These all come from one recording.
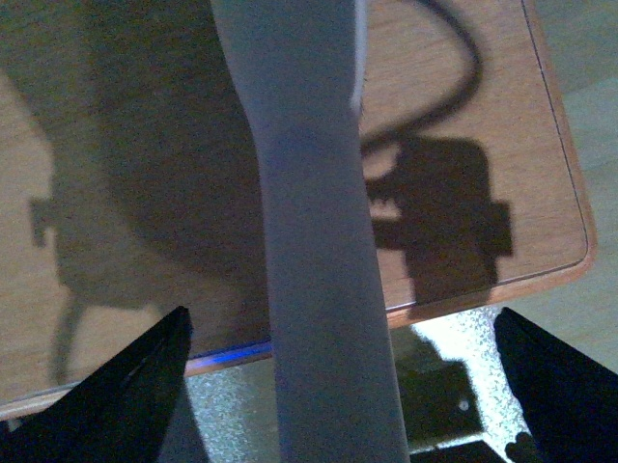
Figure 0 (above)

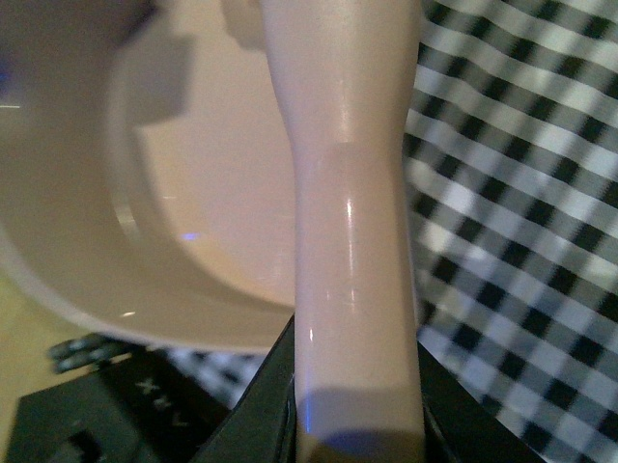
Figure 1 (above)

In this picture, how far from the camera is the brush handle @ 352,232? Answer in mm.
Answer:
Approximately 72 mm.
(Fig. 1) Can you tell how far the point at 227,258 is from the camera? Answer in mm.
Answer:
Approximately 197 mm.
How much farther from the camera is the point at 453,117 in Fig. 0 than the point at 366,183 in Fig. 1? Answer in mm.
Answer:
63 mm.
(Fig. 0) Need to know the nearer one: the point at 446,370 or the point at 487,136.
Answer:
The point at 487,136.
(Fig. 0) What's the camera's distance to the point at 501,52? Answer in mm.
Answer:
Approximately 135 mm.
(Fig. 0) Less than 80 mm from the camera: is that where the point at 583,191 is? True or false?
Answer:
False.
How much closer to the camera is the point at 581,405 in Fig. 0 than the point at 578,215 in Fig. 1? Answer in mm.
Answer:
97 mm.
